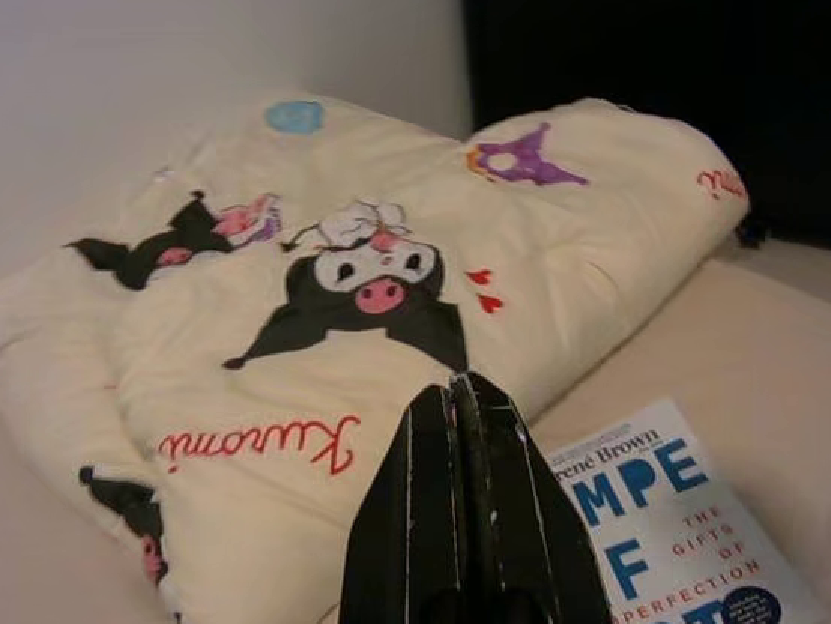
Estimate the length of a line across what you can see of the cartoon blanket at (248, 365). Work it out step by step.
Real span ~ 66.5 cm
Edge pixels: (83, 509), (541, 113)
Apparent span = sqrt((541 - 83)**2 + (509 - 113)**2) = 605 px
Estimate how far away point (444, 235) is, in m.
0.61
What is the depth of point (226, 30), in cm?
88.9
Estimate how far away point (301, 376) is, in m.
0.52
